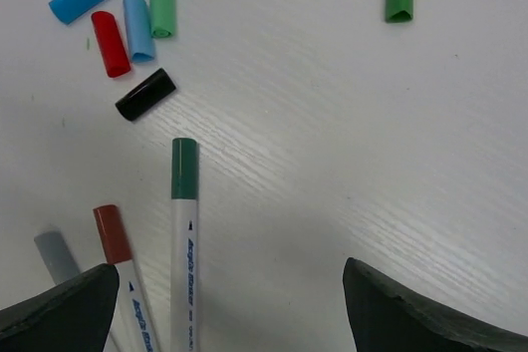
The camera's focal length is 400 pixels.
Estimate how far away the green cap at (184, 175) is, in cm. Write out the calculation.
Real size ≈ 3.0 cm
Edge pixels: (184, 138), (184, 198)
Size in the image = 198 - 138 = 60 px
Distance = focal length · real size / size in the image = 400 · 3.0 / 60 = 20.0 cm
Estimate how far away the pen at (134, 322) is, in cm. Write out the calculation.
Real size ≈ 1.3 cm
Edge pixels: (125, 325), (151, 318)
Size in the image = √((151 - 125)² + (325 - 318)²) = 27 px
Distance = focal length · real size / size in the image = 400 · 1.3 / 27 = 19.3 cm
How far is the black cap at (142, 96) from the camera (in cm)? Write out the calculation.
Real size ≈ 2.9 cm
Edge pixels: (121, 113), (168, 78)
Size in the image = √((168 - 121)² + (113 - 78)²) = 59 px
Distance = focal length · real size / size in the image = 400 · 2.9 / 59 = 19.7 cm
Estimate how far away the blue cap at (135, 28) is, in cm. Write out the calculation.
Real size ≈ 1.2 cm
Edge pixels: (126, 30), (150, 26)
Size in the image = √((150 - 126)² + (30 - 26)²) = 24 px
Distance = focal length · real size / size in the image = 400 · 1.2 / 24 = 20.0 cm
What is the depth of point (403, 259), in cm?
18.9
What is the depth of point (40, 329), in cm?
9.3
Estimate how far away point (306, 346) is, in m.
0.20
